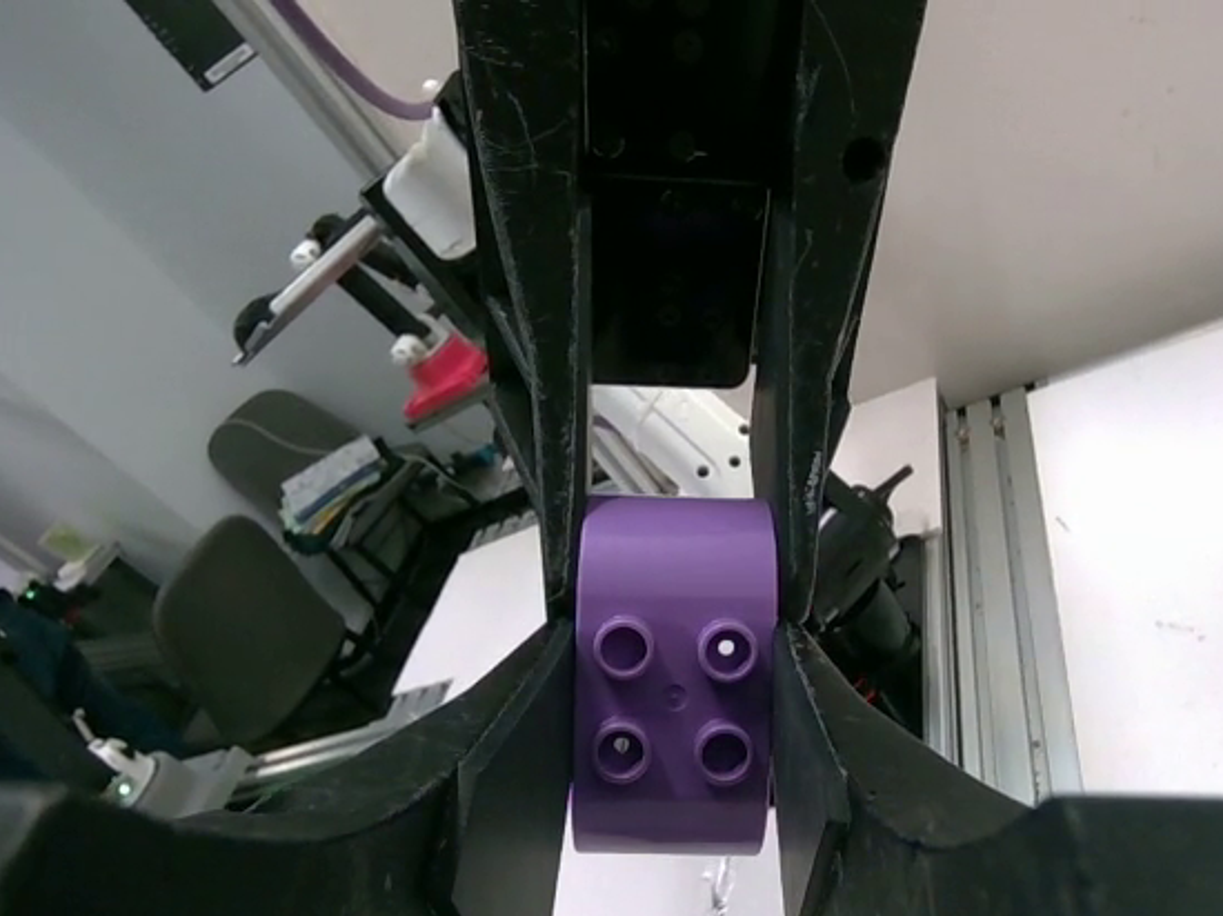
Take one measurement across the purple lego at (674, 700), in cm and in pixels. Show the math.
Actual size ≈ 5.7 cm
Endpoints: (671, 850), (679, 499)
Apparent size = √((679 − 671)² + (850 − 499)²) = 351 px
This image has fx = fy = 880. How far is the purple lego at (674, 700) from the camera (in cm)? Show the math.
Depth = focal length × actual size ÷ apparent size = 880 × 5.7 ÷ 351 = 14.3 cm
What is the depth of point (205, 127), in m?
2.189
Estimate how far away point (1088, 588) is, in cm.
54.3
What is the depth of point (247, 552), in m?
1.902
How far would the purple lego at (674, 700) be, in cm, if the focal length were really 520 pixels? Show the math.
Depth = focal length × actual size ÷ apparent size = 520 × 5.7 ÷ 351 = 8.4 cm
